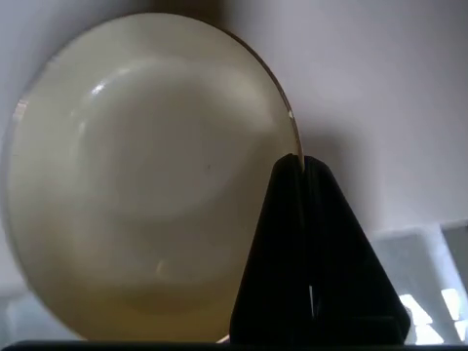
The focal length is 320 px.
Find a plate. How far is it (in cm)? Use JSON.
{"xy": [153, 131], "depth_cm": 17.4}
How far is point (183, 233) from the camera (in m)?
0.18
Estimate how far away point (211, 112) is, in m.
0.17
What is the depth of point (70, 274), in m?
0.17
